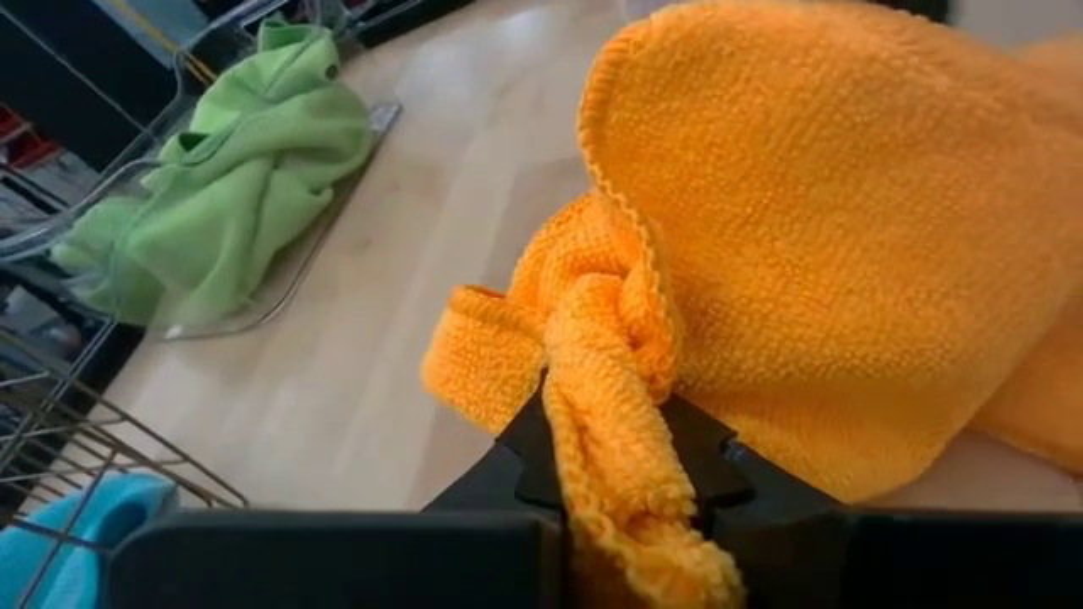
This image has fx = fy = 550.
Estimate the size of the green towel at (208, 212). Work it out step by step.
True size ≈ 21.3 cm
Edges: (112, 315), (333, 81)
Apparent size = sqrt((333 - 112)^2 + (315 - 81)^2) = 322 px
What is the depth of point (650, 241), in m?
0.092
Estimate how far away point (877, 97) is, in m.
0.091
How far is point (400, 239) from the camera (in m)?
0.323
